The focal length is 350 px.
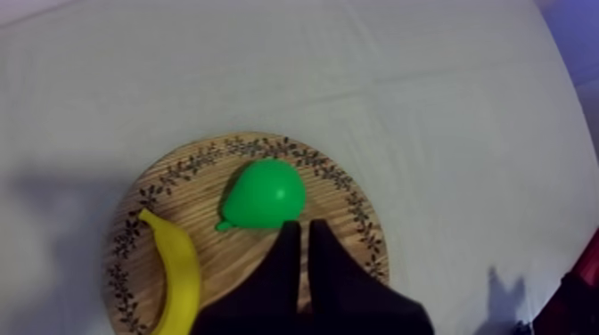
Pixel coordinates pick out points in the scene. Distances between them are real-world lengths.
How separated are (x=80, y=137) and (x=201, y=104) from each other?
0.499 ft

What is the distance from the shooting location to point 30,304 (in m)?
0.27

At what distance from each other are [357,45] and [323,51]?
6.5 centimetres

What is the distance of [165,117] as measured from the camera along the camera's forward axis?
378 mm

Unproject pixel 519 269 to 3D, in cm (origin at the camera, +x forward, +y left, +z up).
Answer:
(50.5, -39.1, -17.8)

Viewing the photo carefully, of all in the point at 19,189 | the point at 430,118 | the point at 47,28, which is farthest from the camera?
the point at 430,118

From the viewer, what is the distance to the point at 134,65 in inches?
14.82

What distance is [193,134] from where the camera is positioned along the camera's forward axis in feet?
1.26

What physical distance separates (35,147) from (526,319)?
79.7cm

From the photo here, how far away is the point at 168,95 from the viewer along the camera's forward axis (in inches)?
15.16

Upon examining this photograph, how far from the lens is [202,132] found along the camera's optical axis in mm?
389

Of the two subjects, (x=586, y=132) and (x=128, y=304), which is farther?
(x=586, y=132)

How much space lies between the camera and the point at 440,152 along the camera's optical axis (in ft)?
1.65

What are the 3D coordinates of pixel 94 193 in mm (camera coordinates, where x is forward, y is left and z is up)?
(328, 222, -26)

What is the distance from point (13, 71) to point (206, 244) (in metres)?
0.33

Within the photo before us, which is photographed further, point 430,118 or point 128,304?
point 430,118

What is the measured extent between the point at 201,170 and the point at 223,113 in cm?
7.9

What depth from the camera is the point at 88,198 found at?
1.063ft

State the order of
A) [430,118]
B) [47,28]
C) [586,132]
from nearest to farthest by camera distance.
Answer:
[47,28], [430,118], [586,132]

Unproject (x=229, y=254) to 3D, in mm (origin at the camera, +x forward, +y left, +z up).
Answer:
(366, 77, -93)

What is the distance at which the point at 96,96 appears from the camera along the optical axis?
0.35 meters

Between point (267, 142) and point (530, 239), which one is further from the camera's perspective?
point (530, 239)

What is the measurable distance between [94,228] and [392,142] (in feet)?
1.31
